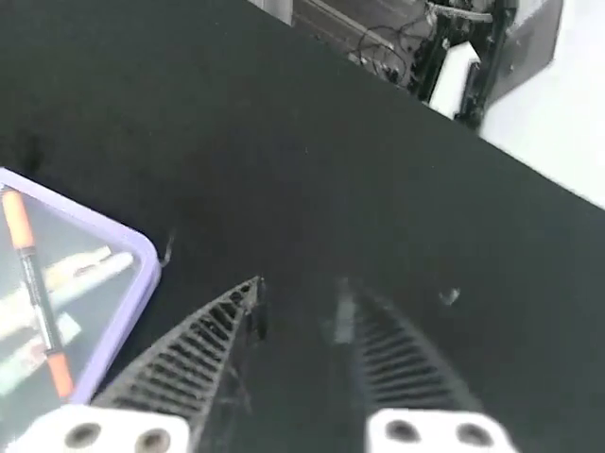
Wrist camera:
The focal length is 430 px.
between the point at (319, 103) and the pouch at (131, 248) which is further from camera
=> point at (319, 103)
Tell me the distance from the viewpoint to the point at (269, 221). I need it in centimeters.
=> 36.0
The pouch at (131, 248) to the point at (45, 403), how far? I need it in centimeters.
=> 11.4
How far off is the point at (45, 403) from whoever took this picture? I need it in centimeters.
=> 28.0
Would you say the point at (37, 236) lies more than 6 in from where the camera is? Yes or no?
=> yes
